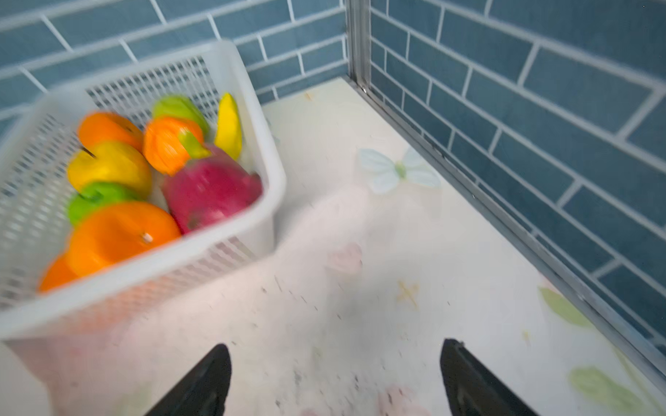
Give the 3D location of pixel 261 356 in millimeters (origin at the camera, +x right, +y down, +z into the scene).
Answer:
(-63, 123, 215)

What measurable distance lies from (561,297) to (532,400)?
0.296ft

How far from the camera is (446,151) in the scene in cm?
40.5

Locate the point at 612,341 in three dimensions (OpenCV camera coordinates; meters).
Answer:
(0.225, 0.100, 0.195)

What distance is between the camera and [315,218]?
29.3 cm

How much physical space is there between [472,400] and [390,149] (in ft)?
1.002

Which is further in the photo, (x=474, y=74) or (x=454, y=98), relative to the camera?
(x=454, y=98)

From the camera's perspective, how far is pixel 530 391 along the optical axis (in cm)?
18.1

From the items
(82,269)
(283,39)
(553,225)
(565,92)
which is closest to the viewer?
(82,269)

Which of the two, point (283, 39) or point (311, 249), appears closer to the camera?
point (311, 249)

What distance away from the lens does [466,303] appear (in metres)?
0.222

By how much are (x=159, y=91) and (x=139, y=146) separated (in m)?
0.093

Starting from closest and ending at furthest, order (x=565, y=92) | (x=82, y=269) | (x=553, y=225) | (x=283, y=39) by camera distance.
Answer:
(x=82, y=269) < (x=565, y=92) < (x=553, y=225) < (x=283, y=39)

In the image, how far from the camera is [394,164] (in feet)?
1.082

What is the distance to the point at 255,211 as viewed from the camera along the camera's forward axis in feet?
0.580

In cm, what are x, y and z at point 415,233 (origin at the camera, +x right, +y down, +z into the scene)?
(9.0, 2.7, 26.9)

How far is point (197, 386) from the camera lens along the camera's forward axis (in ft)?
0.245

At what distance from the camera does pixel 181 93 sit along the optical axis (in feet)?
1.296

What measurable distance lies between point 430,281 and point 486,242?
0.074 metres

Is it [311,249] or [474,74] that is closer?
[311,249]

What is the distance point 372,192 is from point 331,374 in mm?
189

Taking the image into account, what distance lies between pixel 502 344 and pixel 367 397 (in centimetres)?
11.9

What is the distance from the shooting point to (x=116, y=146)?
0.992 feet
